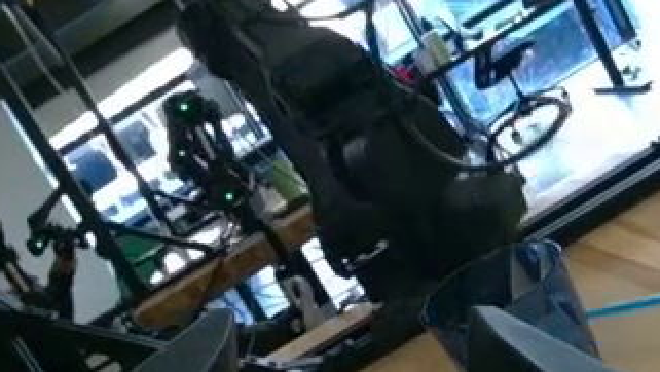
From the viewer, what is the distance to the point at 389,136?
0.482 metres

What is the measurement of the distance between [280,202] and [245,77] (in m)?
1.080

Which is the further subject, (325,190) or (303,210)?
(303,210)

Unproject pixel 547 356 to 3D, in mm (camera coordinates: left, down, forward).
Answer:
(-28, 22, 85)

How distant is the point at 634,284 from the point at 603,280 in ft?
0.113

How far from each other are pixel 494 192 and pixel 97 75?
417.3 cm

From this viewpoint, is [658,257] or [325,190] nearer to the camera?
[658,257]

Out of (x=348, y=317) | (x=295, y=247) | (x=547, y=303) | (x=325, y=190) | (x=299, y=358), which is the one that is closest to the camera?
(x=547, y=303)

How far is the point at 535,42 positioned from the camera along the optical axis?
14.117ft

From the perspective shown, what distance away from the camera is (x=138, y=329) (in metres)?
1.647

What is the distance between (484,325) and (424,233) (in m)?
0.409

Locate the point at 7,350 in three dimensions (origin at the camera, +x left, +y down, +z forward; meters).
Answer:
(0.305, 0.155, 0.609)

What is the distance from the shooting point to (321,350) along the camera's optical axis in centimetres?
69.4

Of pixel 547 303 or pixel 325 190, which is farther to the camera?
pixel 325 190

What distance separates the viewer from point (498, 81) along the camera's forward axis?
4.252 meters

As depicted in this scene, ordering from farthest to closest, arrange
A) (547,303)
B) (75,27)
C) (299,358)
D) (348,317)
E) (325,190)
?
1. (75,27)
2. (348,317)
3. (299,358)
4. (325,190)
5. (547,303)

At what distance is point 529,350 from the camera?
8.7 centimetres

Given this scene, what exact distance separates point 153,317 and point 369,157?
1297 millimetres

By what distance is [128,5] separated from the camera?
163.33 inches

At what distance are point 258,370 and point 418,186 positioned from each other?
0.274 metres

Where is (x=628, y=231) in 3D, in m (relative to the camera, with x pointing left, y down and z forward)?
(-0.273, 0.042, 0.621)

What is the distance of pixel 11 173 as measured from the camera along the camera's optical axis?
140.46 inches

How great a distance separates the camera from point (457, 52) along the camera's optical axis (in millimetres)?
4143
